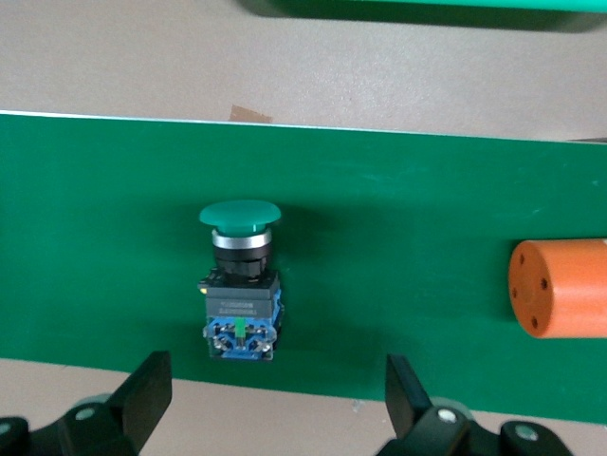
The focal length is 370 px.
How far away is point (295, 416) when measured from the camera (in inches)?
11.75

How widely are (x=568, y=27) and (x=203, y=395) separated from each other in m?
0.37

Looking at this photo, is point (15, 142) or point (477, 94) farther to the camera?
point (477, 94)

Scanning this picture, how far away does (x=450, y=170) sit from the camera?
0.18 meters

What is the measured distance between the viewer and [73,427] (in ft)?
0.33

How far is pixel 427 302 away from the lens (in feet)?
0.64

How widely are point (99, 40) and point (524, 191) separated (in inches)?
11.22

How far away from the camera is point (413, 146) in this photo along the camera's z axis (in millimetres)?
180

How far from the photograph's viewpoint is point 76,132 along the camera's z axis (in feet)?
0.64

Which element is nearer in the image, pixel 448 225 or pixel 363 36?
pixel 448 225

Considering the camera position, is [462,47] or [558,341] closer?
[558,341]

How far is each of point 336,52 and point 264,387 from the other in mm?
213

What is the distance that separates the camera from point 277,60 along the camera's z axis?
244mm

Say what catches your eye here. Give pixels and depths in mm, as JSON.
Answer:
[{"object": "green button", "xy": [239, 279], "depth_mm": 173}]

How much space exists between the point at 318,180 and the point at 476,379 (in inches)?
5.49

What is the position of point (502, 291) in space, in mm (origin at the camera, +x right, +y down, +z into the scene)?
(103, 32, 191)

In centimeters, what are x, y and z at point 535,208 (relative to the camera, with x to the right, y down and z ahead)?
(11.4, -1.1, 18.1)

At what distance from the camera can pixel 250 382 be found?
214mm
